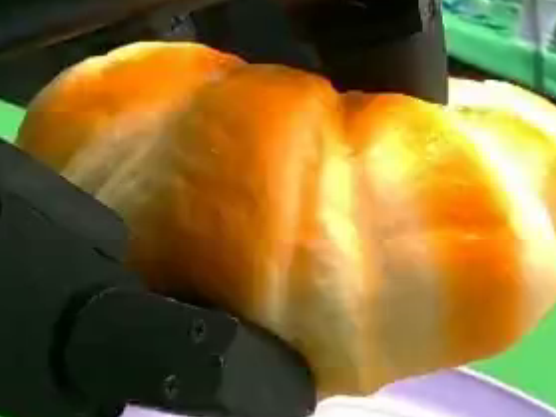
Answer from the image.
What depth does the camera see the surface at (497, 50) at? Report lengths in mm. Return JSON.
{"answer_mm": 906}
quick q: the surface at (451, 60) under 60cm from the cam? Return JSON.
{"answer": false}
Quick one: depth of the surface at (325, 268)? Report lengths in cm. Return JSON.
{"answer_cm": 11.7}
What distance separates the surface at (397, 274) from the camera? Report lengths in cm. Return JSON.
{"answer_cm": 11.9}
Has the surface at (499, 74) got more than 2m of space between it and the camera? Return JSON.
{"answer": false}
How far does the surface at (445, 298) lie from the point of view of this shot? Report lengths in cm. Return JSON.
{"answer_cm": 12.0}
